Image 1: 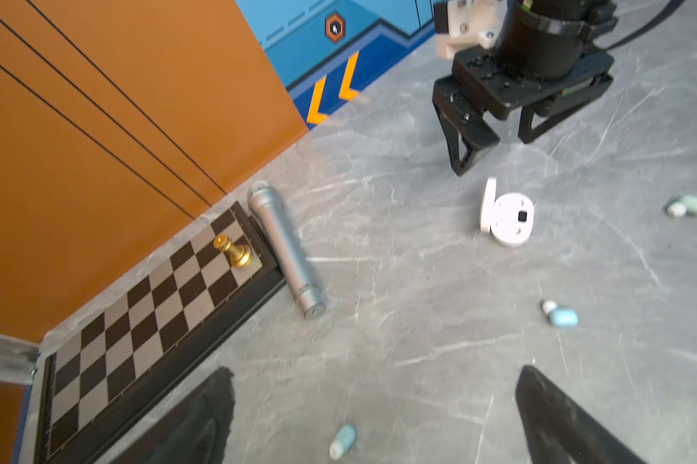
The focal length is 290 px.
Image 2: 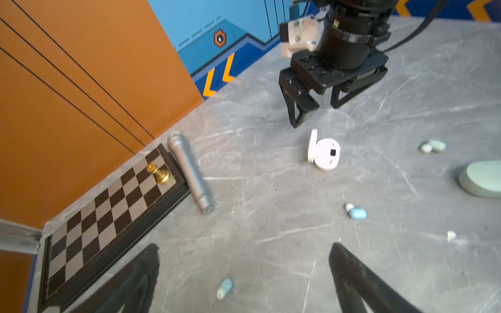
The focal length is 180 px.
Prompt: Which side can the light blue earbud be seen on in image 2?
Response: right

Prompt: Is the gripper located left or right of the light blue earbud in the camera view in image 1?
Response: left

